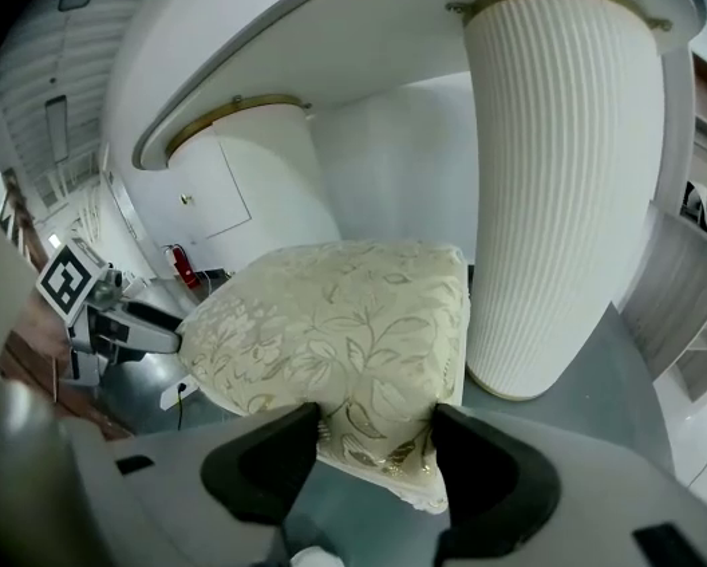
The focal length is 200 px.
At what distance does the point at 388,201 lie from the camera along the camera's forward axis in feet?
2.518

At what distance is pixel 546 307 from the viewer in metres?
0.226

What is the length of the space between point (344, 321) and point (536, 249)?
0.915 feet

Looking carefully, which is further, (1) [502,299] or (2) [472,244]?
(2) [472,244]

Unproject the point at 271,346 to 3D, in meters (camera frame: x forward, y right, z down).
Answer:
(0.144, -0.062, 0.046)

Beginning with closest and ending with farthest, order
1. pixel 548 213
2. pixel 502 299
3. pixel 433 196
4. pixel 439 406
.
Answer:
pixel 439 406 → pixel 548 213 → pixel 502 299 → pixel 433 196

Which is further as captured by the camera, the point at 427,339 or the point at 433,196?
the point at 433,196

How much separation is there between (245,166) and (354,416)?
486mm

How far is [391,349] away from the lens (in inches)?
4.68

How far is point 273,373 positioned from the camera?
0.130 m

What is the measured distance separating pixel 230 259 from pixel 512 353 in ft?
2.244

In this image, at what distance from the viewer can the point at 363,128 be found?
2.069 ft

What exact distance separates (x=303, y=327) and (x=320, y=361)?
31 millimetres

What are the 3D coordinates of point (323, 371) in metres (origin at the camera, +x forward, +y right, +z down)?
(0.121, -0.020, 0.055)

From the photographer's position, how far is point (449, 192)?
65.8cm

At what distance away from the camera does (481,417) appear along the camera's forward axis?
7.7cm

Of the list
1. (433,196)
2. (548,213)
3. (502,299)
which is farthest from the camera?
(433,196)

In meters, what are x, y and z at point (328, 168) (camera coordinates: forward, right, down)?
(0.767, -0.104, -0.461)

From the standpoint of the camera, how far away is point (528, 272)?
0.238 meters

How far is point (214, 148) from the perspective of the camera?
34.7 cm

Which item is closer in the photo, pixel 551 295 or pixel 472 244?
pixel 551 295

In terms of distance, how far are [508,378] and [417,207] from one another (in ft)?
2.121

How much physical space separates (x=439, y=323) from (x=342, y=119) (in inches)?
31.78
